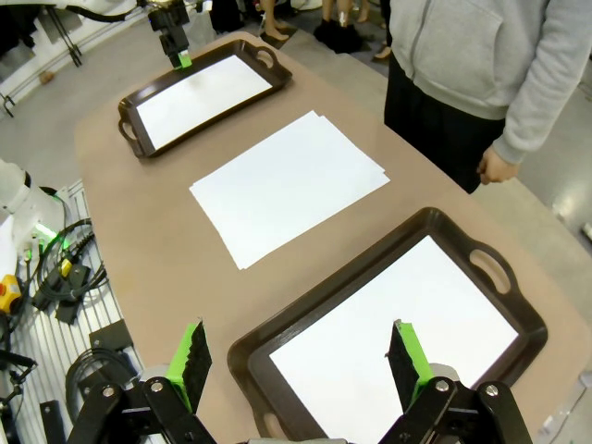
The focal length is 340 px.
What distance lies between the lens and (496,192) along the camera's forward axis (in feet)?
5.001

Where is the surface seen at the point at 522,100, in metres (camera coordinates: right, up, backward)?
(0.409, 0.235, -0.478)

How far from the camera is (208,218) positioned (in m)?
0.565

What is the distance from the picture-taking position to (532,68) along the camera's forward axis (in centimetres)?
43.2

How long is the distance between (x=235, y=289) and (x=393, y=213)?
0.278m

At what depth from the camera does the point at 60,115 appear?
232.4cm

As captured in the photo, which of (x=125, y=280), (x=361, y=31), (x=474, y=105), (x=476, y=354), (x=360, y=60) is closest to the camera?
(x=476, y=354)

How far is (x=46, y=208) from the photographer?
69.4 cm

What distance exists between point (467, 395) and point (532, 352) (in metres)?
0.412

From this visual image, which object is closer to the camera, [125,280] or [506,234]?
[506,234]

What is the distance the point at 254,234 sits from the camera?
1.768ft

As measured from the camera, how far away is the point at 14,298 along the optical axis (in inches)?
25.35

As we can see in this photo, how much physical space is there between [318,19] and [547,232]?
8.067 ft

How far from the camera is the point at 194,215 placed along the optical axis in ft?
1.879

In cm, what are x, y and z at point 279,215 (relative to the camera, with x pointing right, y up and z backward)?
(-2.9, 2.4, -55.2)

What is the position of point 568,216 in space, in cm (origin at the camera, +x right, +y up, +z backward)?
(148.3, 6.8, -139.6)

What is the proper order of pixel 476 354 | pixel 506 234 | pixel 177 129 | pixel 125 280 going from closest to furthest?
pixel 476 354 → pixel 506 234 → pixel 125 280 → pixel 177 129

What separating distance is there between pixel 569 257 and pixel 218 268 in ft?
5.555

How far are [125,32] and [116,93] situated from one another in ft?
4.544

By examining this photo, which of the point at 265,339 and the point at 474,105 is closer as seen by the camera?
the point at 265,339

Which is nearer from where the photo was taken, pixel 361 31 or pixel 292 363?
pixel 292 363

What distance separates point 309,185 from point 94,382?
23.55 inches

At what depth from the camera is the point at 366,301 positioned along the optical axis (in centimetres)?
45.5
